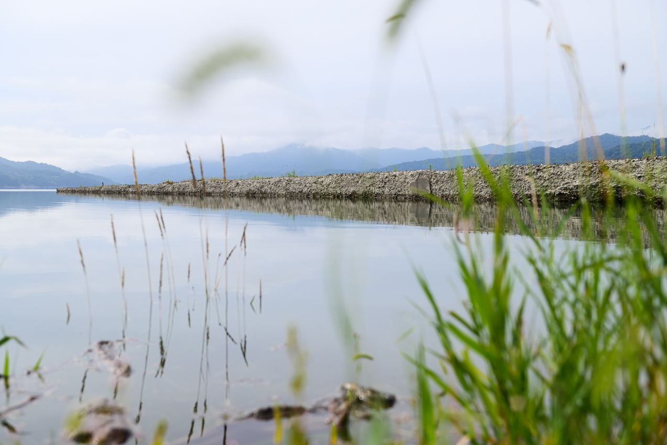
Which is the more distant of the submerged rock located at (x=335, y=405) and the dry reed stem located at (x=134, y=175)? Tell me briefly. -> Farther: the dry reed stem
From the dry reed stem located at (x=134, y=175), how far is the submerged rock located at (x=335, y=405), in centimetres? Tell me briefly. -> ~123 centimeters
